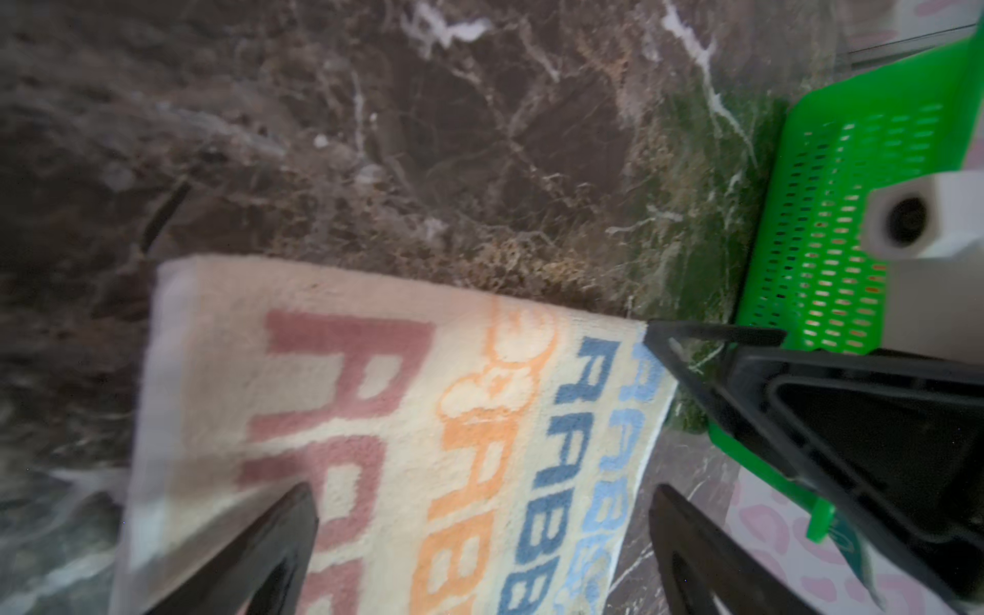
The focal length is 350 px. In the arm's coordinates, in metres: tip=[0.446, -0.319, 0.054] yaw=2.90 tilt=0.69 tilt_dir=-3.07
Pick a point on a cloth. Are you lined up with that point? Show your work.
Cloth: at (466, 415)
Spot straight below the gripper: (414, 442)
Gap right in the image ≈ 0.021 m
Gap up in the image ≈ 0.002 m
Image right, in the arm's axes = (cos(yaw), sin(yaw)) = (cos(2.90), sin(2.90)) = (-0.971, 0.239)
Image up, in the arm's axes = (-sin(yaw), cos(yaw)) = (-0.239, -0.971)
Move = gap right × image right + gap up × image up = 0.021 × (-0.971, 0.239) + 0.002 × (-0.239, -0.971) = (-0.021, 0.003) m
New position = tip + move = (0.446, -0.319) + (-0.021, 0.003) = (0.425, -0.316) m
Distance to move = √((-0.021)² + 0.003²) = 0.021 m
Lined up (within 0.02 m)? 0.021 ≥ 0.02, so no
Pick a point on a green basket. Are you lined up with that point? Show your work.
Green basket: at (883, 129)
Spot straight below the gripper: (414, 442)
Gap right in the image ≈ 0.329 m
Gap up in the image ≈ 0.120 m
Image right, in the arm's axes = (cos(yaw), sin(yaw)) = (cos(2.90), sin(2.90)) = (-0.971, 0.239)
Image up, in the arm's axes = (-sin(yaw), cos(yaw)) = (-0.239, -0.971)
Move = gap right × image right + gap up × image up = 0.329 × (-0.971, 0.239) + 0.120 × (-0.239, -0.971) = (-0.348, -0.038) m
New position = tip + move = (0.446, -0.319) + (-0.348, -0.038) = (0.098, -0.357) m
Distance to move = √((-0.348)² + (-0.038)²) = 0.350 m
Lined up (within 0.02 m)? 0.350 ≥ 0.02, so no
